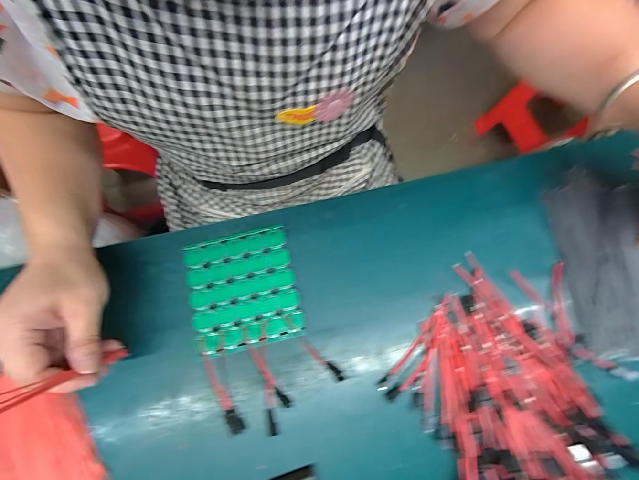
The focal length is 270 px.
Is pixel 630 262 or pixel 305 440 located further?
pixel 630 262

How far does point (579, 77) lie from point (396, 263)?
249 millimetres

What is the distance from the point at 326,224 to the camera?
0.307 meters

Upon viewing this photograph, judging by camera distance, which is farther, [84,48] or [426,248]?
[426,248]

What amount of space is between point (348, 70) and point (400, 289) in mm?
213

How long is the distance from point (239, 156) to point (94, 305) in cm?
18.6

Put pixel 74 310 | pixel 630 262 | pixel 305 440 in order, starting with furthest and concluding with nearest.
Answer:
pixel 630 262 → pixel 305 440 → pixel 74 310

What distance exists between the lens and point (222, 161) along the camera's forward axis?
10.94 inches

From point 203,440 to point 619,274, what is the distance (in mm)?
455

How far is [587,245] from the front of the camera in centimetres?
29.2

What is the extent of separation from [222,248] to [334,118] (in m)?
0.179

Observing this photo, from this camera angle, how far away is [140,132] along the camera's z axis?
0.244 metres

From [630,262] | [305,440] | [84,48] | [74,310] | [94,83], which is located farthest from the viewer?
[630,262]

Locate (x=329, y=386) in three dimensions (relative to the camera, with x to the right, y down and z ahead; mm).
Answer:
(10, 147, 271)

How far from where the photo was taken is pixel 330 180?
1.247 feet

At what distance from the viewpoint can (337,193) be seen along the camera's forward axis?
39.6 centimetres

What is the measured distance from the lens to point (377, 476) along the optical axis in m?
0.254

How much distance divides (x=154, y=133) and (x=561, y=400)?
1.433 ft

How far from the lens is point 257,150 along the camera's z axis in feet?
0.883

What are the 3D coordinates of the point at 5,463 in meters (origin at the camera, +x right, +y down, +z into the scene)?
(-0.282, 0.200, 0.242)

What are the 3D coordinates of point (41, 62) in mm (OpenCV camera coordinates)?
(-210, -134, 204)

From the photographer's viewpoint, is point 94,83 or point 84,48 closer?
point 84,48

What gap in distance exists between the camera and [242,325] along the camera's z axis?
0.908 ft
